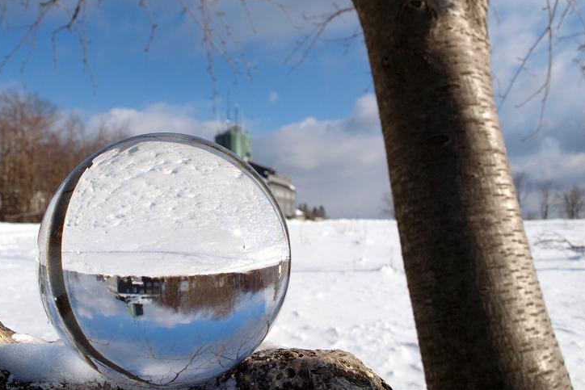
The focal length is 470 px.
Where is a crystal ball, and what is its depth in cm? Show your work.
Location: (164, 259)
Endpoints: (55, 327), (271, 194)
Apparent span = √((271 − 55)² + (327 − 194)²) = 254 px
Physical span ≈ 8.0 cm
Depth = focal length × physical span / apparent span = 470 × 8.0 / 254 = 14.8 cm
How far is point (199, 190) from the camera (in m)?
0.15
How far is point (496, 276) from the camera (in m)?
0.22
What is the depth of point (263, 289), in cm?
15.5
